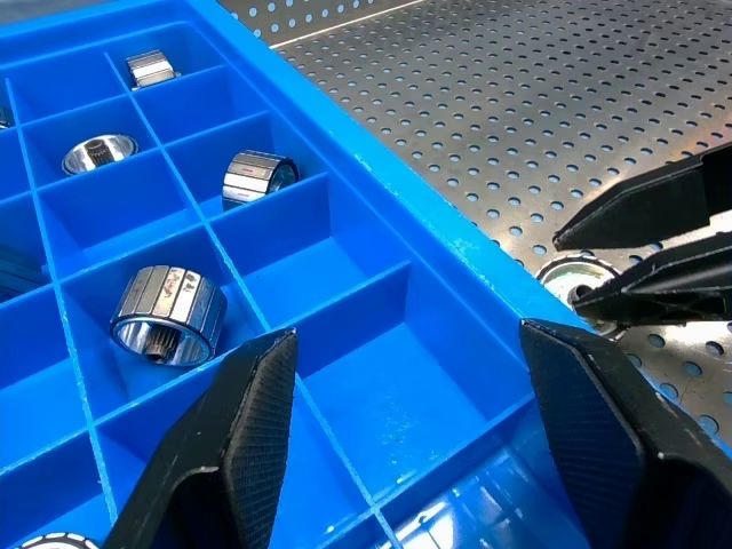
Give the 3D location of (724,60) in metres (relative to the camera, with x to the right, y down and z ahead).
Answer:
(0.261, -0.162, 0.321)

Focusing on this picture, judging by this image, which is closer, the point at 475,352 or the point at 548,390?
the point at 548,390

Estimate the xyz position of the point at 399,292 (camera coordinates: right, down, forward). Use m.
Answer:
(0.012, 0.004, 0.160)

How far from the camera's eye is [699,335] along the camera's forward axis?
178 millimetres

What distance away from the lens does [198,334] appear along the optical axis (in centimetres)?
14.8

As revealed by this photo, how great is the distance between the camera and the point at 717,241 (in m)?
0.129

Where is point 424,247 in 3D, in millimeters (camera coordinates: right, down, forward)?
(18, -10, 140)

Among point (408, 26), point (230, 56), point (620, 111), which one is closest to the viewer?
point (230, 56)

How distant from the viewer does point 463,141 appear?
265 mm

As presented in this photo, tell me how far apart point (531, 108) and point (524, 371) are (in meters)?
0.221

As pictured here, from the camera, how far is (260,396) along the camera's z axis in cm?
7.8

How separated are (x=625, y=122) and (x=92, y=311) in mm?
303

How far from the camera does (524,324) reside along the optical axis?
4.29 inches

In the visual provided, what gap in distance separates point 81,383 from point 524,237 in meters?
0.187

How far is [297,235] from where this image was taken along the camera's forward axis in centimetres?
19.4

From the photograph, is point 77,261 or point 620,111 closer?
point 77,261

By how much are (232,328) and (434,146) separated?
0.161m

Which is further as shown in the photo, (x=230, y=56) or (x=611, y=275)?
(x=230, y=56)

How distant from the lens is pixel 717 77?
0.305 m

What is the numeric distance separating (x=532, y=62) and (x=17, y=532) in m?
0.374

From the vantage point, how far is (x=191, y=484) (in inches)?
2.40

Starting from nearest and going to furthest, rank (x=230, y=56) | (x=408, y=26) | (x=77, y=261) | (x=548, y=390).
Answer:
(x=548, y=390)
(x=77, y=261)
(x=230, y=56)
(x=408, y=26)

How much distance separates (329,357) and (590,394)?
10.3 centimetres
